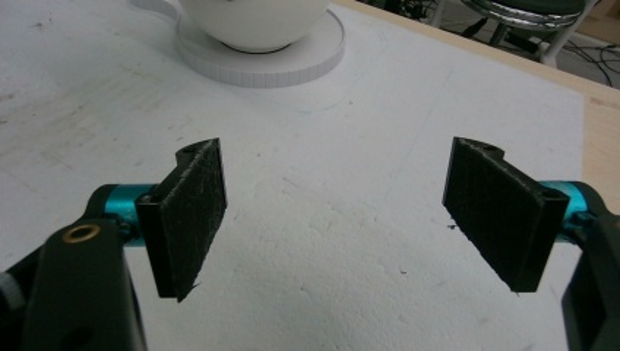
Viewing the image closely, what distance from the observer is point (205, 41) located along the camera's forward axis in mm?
292

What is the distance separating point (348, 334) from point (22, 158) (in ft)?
0.764

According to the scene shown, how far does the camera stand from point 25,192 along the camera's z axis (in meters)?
0.193

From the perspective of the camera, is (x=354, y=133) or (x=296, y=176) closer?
(x=296, y=176)

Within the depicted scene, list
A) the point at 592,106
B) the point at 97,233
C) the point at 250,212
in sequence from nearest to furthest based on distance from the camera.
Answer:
the point at 97,233
the point at 250,212
the point at 592,106

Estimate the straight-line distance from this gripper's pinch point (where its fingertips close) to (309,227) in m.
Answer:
0.086

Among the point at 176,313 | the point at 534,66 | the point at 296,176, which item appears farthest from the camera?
the point at 534,66

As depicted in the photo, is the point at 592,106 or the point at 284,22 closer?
the point at 284,22

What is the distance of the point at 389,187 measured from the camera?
0.219 meters

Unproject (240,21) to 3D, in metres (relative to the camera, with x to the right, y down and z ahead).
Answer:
(-0.053, -0.117, 0.241)

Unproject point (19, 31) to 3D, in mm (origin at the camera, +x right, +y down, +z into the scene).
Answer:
(-277, -137, 302)

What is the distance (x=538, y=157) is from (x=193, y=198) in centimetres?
27.0

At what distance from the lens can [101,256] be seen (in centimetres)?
6.0

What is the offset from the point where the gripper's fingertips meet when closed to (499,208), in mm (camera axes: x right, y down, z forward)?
(43, 3, -25)

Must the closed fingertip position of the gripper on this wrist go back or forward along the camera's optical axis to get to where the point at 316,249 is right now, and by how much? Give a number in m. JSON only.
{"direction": "forward", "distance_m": 0.073}

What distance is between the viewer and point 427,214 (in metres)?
0.207

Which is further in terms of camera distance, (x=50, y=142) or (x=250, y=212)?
(x=50, y=142)

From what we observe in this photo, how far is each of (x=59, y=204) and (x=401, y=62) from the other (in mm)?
308

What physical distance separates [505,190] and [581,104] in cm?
30.8

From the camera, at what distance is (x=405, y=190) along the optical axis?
0.715 feet

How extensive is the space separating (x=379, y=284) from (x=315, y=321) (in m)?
0.041

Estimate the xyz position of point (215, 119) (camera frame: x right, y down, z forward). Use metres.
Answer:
(-0.073, -0.043, 0.248)

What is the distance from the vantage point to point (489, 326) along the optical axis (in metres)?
0.165

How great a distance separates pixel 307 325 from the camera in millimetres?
159

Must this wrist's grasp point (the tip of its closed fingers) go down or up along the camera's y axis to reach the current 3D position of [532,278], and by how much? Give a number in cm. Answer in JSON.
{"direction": "down", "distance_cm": 2.0}

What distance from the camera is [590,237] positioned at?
0.071m

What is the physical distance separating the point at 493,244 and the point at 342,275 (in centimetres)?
10.1
